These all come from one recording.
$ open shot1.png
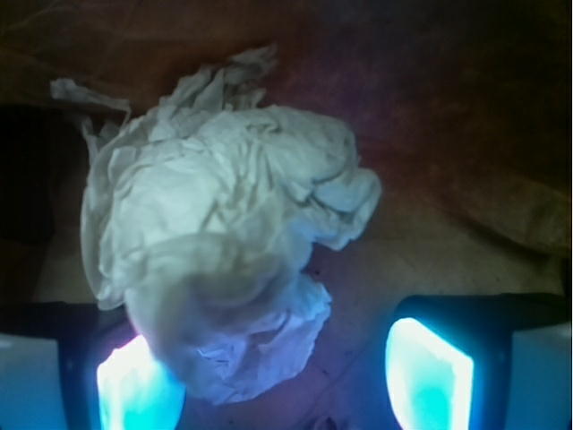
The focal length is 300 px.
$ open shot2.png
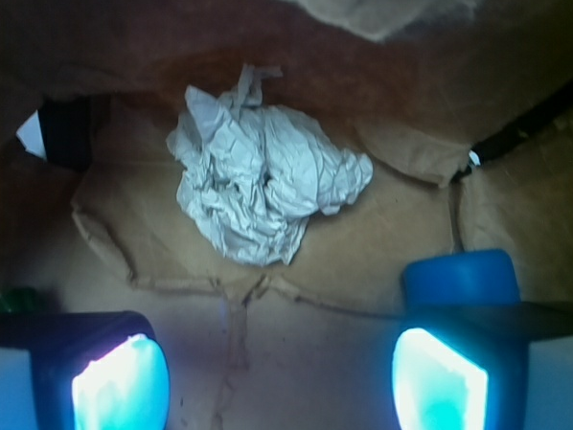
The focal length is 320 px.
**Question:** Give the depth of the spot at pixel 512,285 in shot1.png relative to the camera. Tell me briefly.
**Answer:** 83 mm or so.

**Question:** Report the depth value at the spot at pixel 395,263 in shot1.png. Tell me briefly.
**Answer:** That's 84 mm.

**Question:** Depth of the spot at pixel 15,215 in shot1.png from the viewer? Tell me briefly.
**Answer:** Close to 68 mm.

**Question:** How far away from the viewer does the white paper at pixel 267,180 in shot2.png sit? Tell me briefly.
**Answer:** It's about 103 mm away.

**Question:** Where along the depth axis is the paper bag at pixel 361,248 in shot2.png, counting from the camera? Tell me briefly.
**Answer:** 127 mm from the camera.

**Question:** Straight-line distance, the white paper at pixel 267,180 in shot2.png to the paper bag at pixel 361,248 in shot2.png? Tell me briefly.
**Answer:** I'd say 50 mm.

